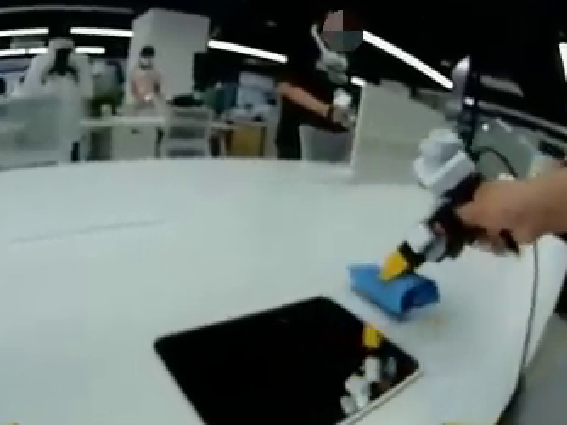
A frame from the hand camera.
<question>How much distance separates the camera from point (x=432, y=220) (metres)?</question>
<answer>0.406 m</answer>
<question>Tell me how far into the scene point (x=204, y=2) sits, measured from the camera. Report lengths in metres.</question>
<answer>4.352 m</answer>
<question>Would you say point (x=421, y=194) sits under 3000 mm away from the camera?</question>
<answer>Yes</answer>
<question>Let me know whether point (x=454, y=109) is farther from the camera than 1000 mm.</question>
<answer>Yes</answer>
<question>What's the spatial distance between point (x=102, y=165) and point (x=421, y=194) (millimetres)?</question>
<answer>1222 mm</answer>
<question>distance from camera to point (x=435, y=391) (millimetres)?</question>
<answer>308 mm</answer>
